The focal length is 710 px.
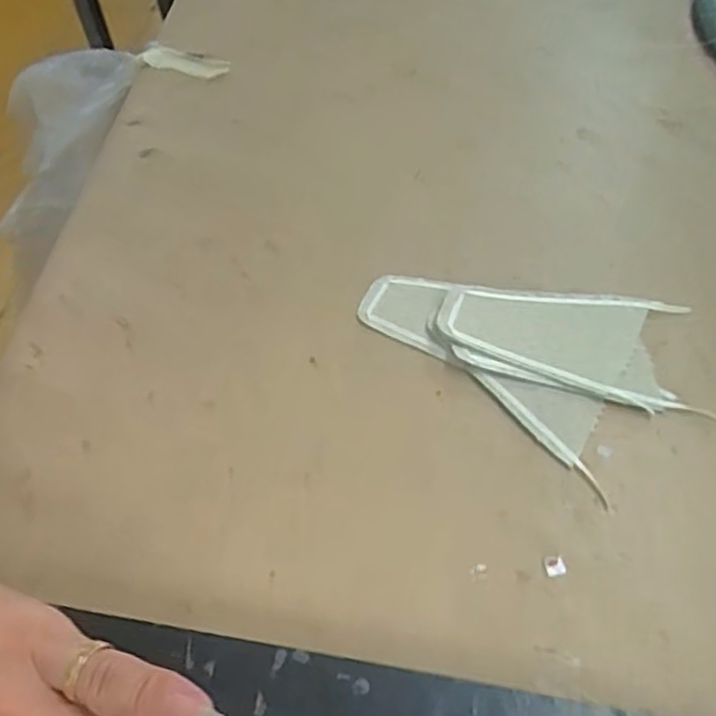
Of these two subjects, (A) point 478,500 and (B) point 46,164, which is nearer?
(A) point 478,500

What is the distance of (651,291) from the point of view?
12.88 inches

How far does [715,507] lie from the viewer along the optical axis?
0.28 meters

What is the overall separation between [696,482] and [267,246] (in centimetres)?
22.3

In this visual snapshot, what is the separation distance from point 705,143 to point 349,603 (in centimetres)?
30.2

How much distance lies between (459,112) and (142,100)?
189mm

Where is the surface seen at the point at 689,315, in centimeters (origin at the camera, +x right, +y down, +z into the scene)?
(15.0, -1.9, 32.3)

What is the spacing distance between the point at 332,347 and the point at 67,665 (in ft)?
0.59

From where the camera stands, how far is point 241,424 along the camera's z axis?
306 millimetres

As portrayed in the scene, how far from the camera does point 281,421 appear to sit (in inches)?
12.12

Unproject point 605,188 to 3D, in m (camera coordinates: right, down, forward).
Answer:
(0.127, -0.087, 0.367)

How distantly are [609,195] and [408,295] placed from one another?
0.392 feet

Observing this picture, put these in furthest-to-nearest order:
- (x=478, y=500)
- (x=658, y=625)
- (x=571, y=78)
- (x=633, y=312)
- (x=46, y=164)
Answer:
(x=46, y=164)
(x=571, y=78)
(x=633, y=312)
(x=478, y=500)
(x=658, y=625)

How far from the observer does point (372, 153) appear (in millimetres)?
394

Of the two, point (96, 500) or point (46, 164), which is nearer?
point (96, 500)

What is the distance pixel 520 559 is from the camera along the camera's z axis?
0.27 meters

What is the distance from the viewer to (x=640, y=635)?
0.25m

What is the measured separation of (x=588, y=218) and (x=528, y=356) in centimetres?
9.2

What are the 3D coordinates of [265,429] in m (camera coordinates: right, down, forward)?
(-0.040, 0.031, 0.305)

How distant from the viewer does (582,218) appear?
35.5 centimetres

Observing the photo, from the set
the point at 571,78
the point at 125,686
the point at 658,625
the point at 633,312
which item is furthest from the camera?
the point at 571,78

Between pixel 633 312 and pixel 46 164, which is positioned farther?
pixel 46 164

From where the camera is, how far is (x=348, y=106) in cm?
42.5
